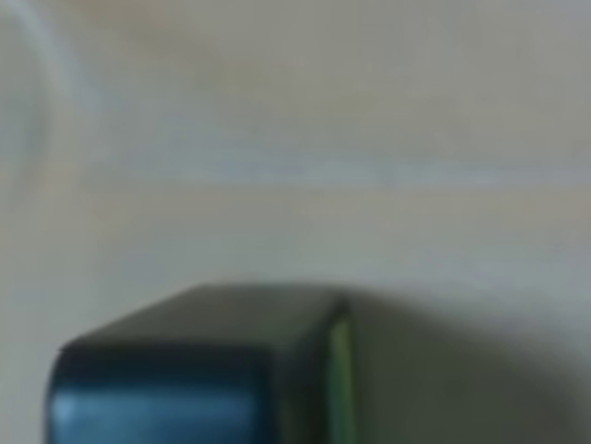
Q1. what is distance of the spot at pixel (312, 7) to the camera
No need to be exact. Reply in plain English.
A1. The camera is separated from the spot at pixel (312, 7) by 28 cm.

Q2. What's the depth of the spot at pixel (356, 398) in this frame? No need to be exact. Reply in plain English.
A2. The range from the camera to the spot at pixel (356, 398) is 28 cm.

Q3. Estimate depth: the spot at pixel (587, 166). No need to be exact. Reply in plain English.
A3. The distance between the camera and the spot at pixel (587, 166) comes out to 27 cm.

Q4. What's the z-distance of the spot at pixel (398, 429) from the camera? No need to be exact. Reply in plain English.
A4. The camera is separated from the spot at pixel (398, 429) by 28 cm.

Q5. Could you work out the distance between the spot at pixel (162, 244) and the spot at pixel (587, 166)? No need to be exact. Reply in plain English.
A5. The vector from the spot at pixel (162, 244) to the spot at pixel (587, 166) has a length of 9 cm.

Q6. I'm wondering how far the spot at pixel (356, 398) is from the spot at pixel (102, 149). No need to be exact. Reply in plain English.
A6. A straight line from the spot at pixel (102, 149) to the spot at pixel (356, 398) would be 8 cm long.

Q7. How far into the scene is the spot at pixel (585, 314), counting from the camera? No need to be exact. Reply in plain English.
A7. The range from the camera to the spot at pixel (585, 314) is 27 cm.

